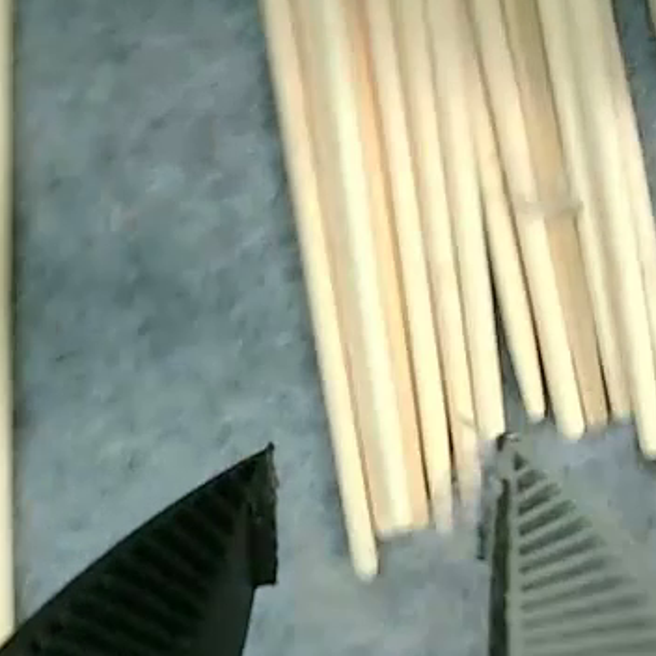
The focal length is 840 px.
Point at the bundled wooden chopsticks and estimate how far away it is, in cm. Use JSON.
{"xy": [453, 220], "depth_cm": 16.1}
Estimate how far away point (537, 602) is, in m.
0.094
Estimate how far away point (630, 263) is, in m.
0.161
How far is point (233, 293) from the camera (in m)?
0.171
